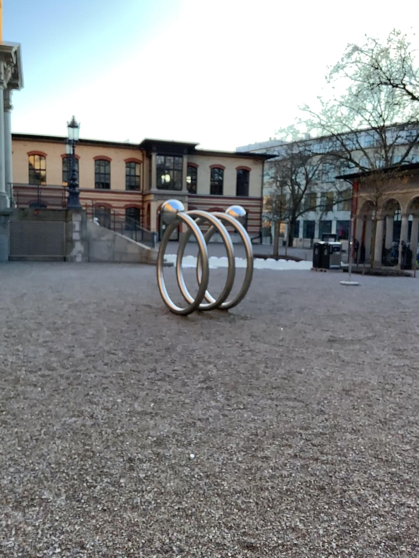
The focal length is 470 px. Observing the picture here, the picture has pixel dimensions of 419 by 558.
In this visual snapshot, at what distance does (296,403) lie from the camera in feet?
14.5

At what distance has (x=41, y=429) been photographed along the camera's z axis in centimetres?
363

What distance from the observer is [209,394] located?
4.54 m

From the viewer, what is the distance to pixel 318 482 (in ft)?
9.90

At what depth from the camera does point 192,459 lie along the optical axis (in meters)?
3.23

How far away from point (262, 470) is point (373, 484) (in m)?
0.72

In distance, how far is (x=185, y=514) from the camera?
2.63 m

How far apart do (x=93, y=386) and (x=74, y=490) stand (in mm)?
1814

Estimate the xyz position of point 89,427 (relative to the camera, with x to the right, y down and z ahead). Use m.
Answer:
(-0.94, 1.22, 3.68)

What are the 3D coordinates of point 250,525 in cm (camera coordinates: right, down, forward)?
(23, 139, 256)

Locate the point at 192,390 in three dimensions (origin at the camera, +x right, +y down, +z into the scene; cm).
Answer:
(-16, 116, 462)

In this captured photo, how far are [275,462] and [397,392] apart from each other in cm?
210

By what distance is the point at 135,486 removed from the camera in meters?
2.88

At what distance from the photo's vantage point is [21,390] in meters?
4.44

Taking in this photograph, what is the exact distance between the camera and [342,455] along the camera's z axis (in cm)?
339
